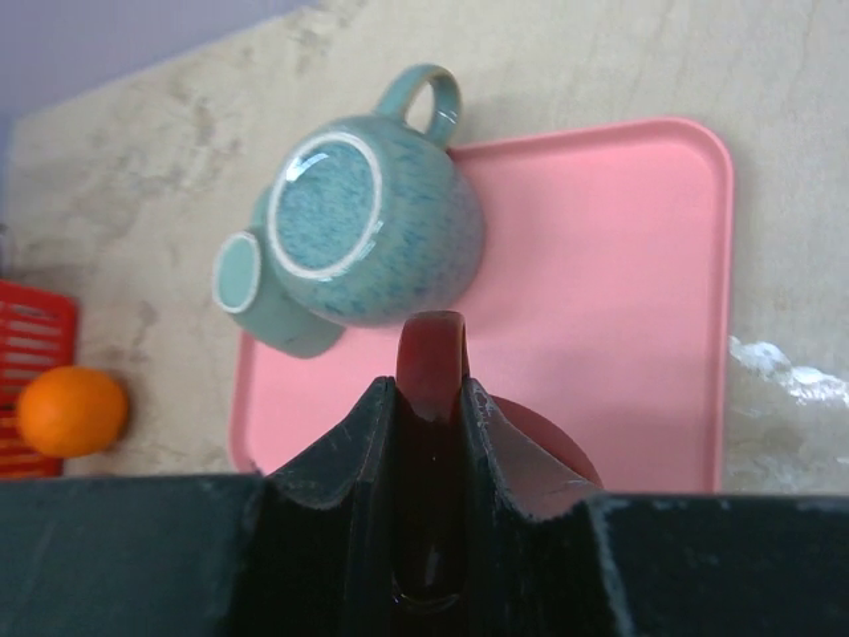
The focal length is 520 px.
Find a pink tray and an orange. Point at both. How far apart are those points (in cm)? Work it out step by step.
Pink tray: pixel (593, 305), depth ≈ 26.1 cm
Orange: pixel (72, 410), depth ≈ 40.5 cm
Difference in the image plane ≈ 37.2 cm
Depth difference = 40.5 − 26.1 = 14.4 cm
Straight-line distance = √(difference in the image plane² + depth difference²) = √(37.2² + 14.4²) = 39.9 cm
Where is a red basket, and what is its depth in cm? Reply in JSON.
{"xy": [36, 317], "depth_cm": 48.2}
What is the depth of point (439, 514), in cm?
10.4
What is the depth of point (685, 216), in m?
0.243
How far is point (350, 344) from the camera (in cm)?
33.7
